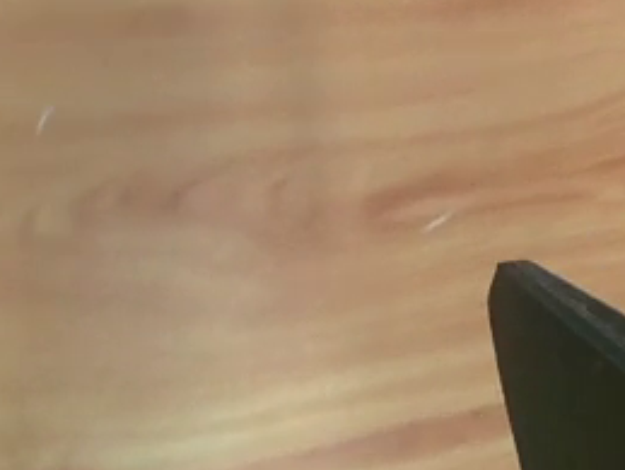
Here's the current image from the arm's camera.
For pixel [92, 167] versus pixel [532, 447], closer to the camera is pixel [532, 447].
As the crow flies, pixel [532, 447] to pixel [507, 138] is 28.6 centimeters.
Pixel [507, 138] is at a depth of 40.8 centimeters.
As far as I can tell, pixel [1, 435] is 32.8 centimeters from the camera.
The vector from pixel [194, 78] to pixel [1, 435] has a length of 14.7 centimeters.
